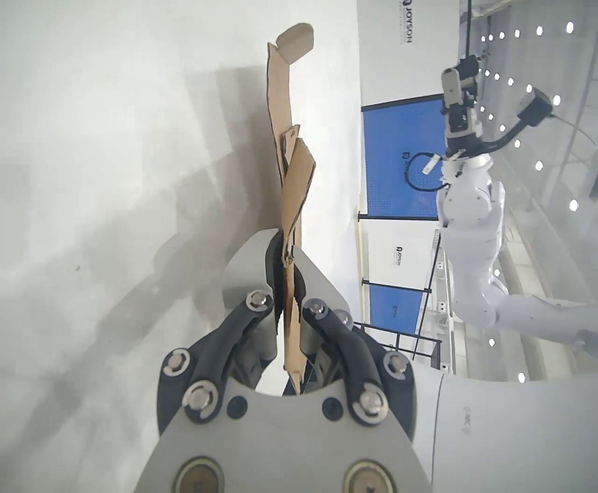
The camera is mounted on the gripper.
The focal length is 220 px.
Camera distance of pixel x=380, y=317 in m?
4.132 m

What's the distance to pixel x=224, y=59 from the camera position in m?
0.136 m

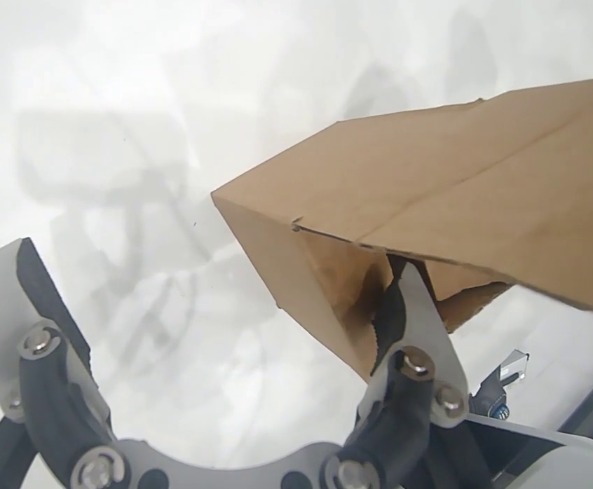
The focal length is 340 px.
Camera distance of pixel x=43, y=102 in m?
0.115 m

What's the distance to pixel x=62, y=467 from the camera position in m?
0.053 m

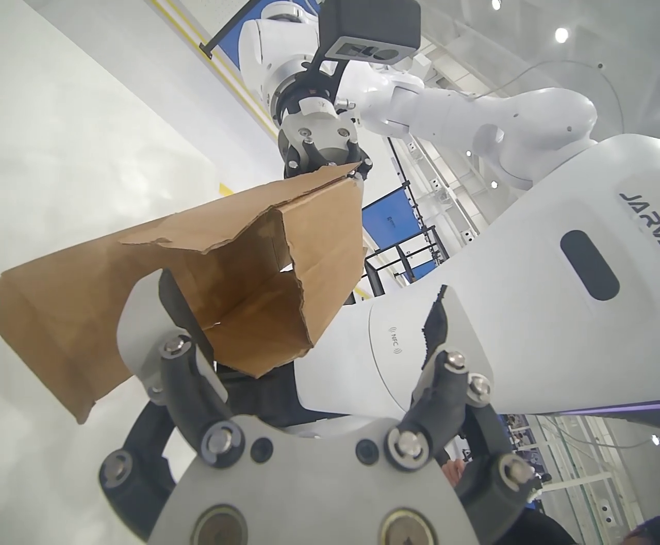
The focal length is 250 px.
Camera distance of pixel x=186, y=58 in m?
1.864 m

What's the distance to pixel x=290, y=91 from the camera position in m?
0.234 m

